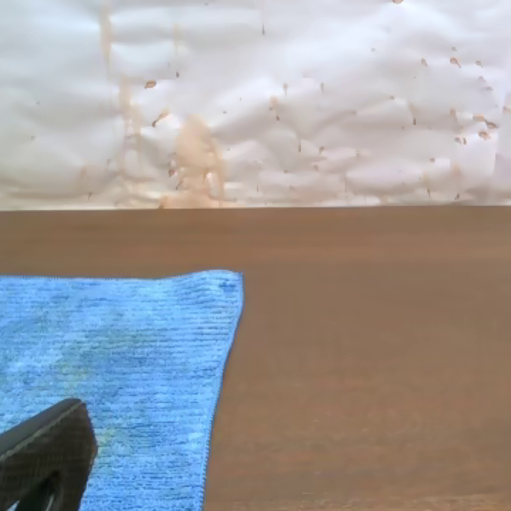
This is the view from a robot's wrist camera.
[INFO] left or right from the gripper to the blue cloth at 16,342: left
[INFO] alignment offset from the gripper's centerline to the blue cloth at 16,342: left 10 inches and down 6 inches
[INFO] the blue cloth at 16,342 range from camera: 15 inches
